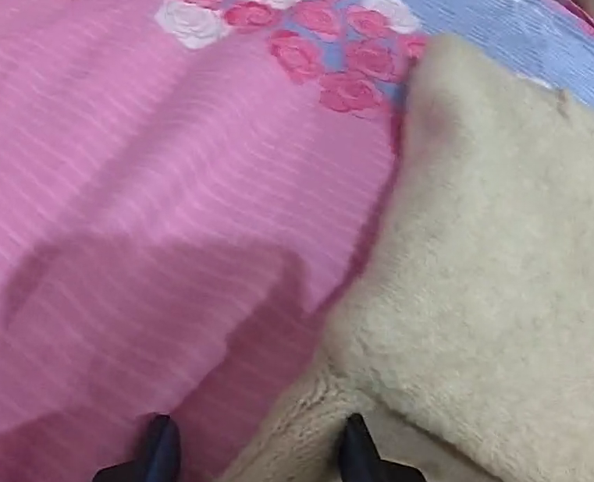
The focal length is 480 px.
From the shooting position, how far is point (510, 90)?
197 millimetres

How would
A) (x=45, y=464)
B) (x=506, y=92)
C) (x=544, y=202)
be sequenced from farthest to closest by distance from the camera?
(x=506, y=92) > (x=544, y=202) > (x=45, y=464)

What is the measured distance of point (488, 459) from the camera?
112 millimetres

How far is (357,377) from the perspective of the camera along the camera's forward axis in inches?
4.68

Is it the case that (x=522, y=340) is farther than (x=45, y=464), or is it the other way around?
(x=522, y=340)

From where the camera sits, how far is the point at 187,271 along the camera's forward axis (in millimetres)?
142

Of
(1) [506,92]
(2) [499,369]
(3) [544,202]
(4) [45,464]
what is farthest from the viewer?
(1) [506,92]

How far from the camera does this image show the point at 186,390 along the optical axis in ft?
0.404

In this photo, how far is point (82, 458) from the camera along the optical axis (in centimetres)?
10.6

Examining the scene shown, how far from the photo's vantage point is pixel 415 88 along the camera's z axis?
0.202m

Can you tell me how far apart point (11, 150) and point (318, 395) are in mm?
136

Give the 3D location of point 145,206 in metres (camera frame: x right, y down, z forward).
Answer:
(-0.049, -0.012, 0.151)

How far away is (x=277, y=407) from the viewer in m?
0.123

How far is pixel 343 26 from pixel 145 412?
0.207 meters

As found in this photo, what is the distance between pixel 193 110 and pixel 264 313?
86 millimetres

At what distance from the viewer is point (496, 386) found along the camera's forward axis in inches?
4.78

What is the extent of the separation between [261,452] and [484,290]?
0.264ft

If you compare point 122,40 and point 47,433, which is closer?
point 47,433

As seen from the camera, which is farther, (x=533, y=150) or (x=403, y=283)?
(x=533, y=150)

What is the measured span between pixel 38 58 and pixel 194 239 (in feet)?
0.384

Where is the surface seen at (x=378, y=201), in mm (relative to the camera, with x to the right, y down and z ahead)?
(30, -15, 176)

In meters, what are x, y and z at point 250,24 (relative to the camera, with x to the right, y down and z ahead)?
(-0.021, -0.105, 0.216)

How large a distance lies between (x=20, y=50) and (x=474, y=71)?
0.201 meters
